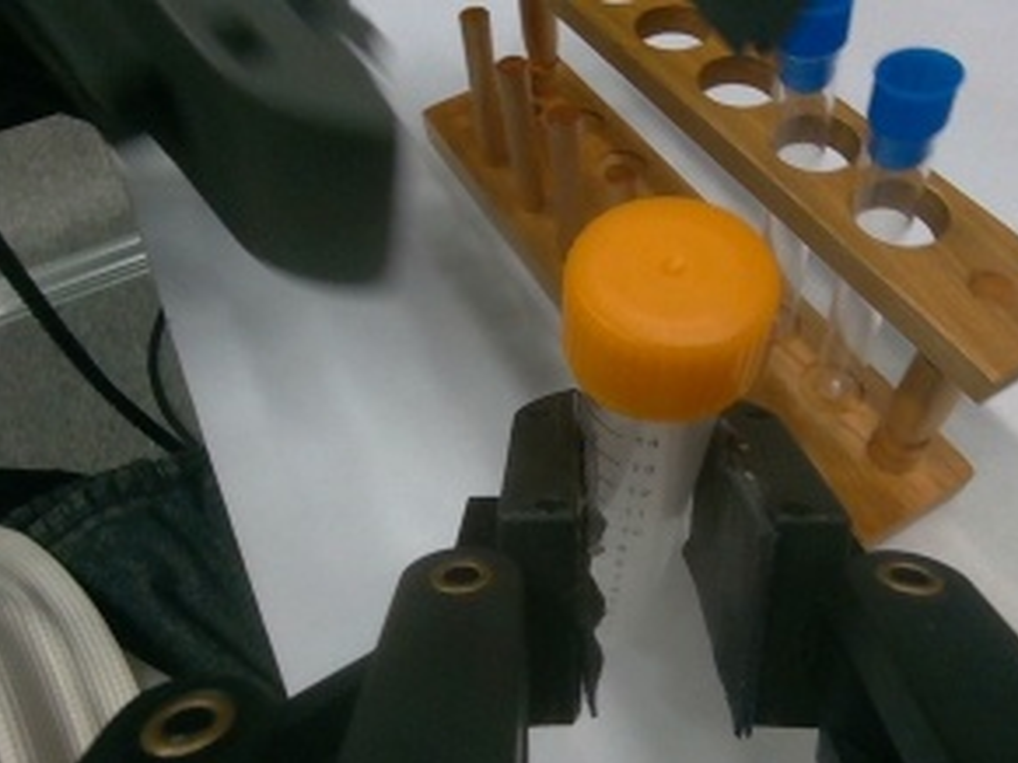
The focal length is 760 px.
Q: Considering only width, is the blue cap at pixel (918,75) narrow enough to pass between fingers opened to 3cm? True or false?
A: true
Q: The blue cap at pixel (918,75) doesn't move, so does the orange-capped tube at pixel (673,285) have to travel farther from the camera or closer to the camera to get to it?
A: farther
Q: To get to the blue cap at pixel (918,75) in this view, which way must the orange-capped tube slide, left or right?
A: right
